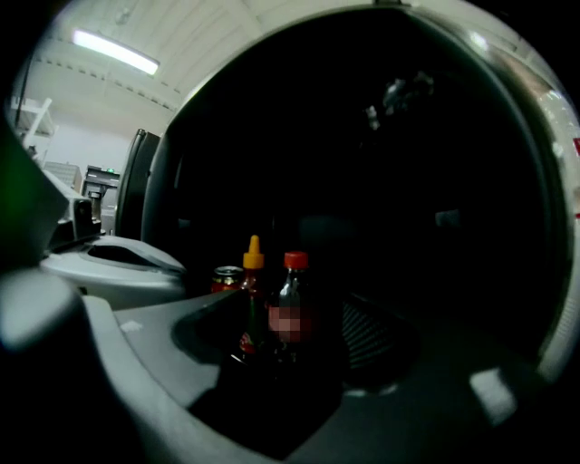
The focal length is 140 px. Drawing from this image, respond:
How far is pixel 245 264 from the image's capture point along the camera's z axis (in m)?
0.176

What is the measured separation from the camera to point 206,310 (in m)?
0.048

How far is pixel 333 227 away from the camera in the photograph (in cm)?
33.0

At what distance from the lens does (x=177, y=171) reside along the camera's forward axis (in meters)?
0.169

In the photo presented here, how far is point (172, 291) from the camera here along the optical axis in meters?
0.053

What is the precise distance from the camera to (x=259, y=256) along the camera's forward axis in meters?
0.180
